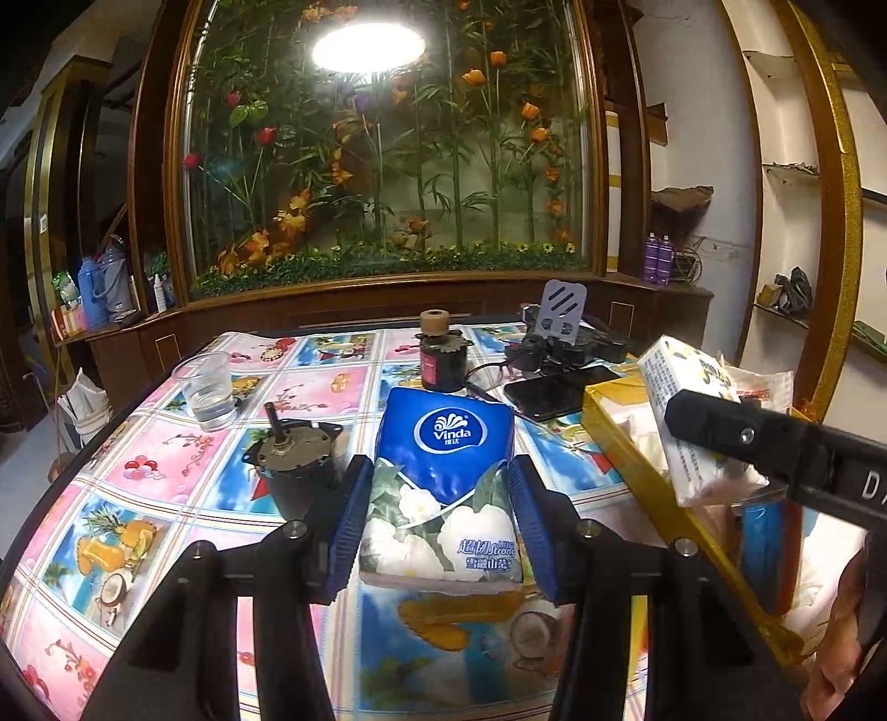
Before I do anything, I need to know how wide the blue Vinda tissue pack is.

Approximately 46 millimeters.

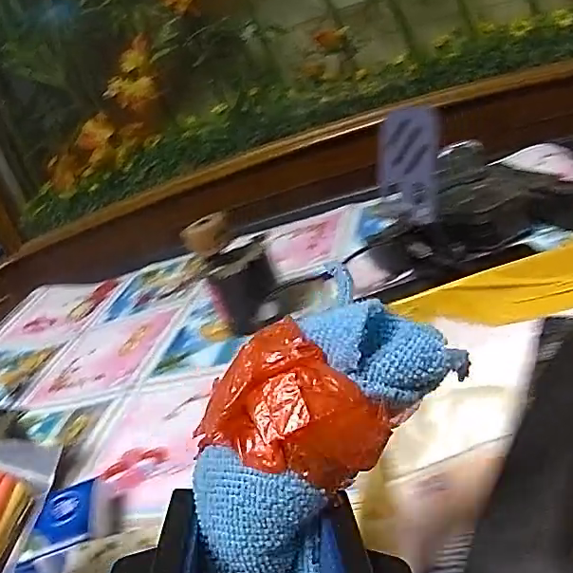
Before I do anything, I need to know how wide the crumpled orange plastic bag is.

Approximately 25 millimeters.

